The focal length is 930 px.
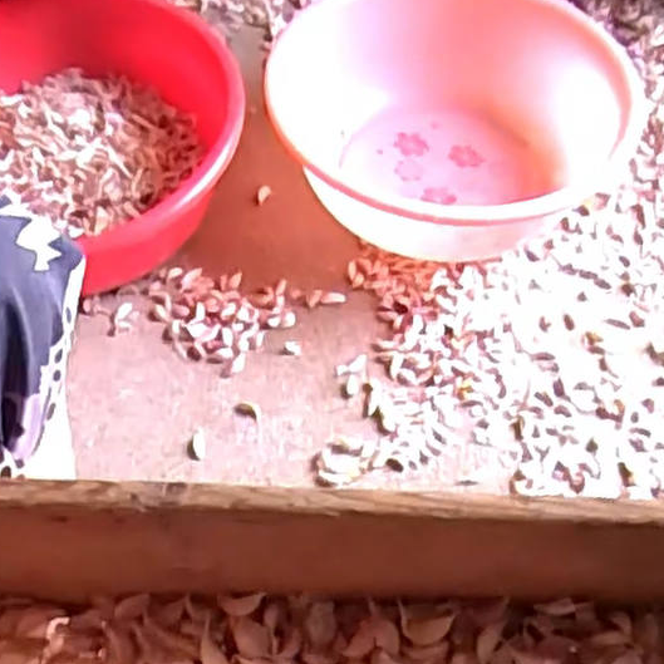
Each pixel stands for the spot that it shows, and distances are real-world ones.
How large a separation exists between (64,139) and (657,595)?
79.0 cm

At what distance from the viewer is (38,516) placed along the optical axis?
1.129 ft

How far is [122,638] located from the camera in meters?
0.397

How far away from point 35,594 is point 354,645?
144 mm

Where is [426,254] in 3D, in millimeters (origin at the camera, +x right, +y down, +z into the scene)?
(94, -77, 932)

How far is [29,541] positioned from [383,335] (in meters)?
0.574

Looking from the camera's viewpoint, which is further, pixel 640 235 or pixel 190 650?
pixel 640 235

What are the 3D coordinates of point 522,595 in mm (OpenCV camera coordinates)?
(80, 111, 387)

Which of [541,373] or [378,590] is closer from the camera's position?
[378,590]

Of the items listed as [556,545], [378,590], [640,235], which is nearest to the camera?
[556,545]

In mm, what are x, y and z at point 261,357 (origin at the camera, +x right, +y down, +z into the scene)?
(-67, 24, 884)

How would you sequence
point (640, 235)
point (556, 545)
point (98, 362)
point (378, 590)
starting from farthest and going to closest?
point (640, 235)
point (98, 362)
point (378, 590)
point (556, 545)

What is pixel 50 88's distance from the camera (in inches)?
41.69

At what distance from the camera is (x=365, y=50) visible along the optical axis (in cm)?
110.3

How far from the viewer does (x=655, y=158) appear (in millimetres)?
1031

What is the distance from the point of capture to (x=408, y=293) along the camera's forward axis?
0.921 m

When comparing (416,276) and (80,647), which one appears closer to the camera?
(80,647)

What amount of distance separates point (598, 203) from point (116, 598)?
0.746m

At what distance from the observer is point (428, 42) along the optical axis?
110.7 centimetres

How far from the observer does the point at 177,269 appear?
0.941 m

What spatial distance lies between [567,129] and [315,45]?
0.954ft

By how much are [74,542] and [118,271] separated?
54.9 centimetres

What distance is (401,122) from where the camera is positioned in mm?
1048
